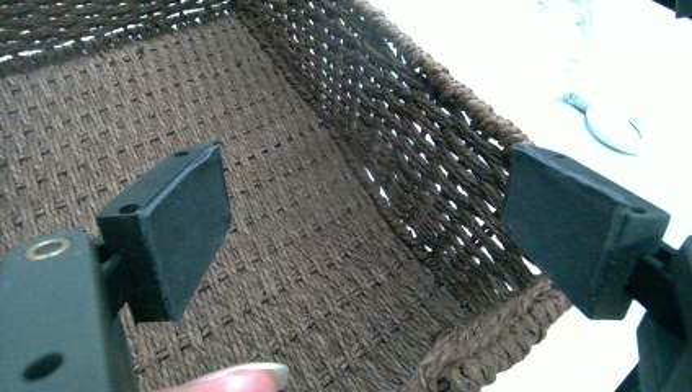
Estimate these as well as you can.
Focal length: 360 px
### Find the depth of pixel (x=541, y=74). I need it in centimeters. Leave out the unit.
36.7

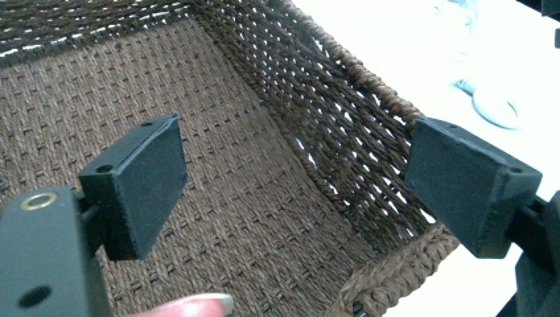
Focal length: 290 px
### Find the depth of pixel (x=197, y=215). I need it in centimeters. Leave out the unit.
22.3

